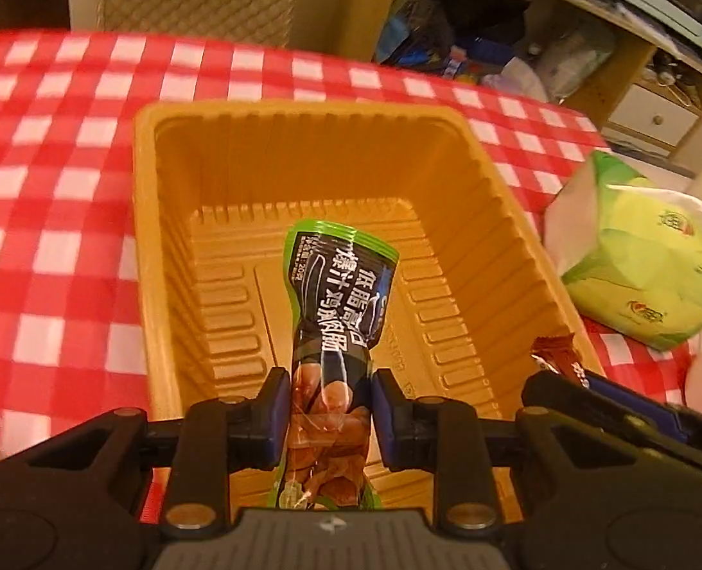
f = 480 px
(1) When you look at this photo, can you tell me which of the two, the point at 196,284 or the point at 351,407, is positioned farther away from the camera that took it?
(a) the point at 196,284 (b) the point at 351,407
Solution: (a)
(2) From the camera, how far is the point at 215,554?
(a) 53 mm (b) 74 mm
Solution: (a)
(3) At what distance from the camera does the point at 594,198 appear?
(a) 1972 mm (b) 299 mm (c) 1052 mm (d) 561 mm
Solution: (b)
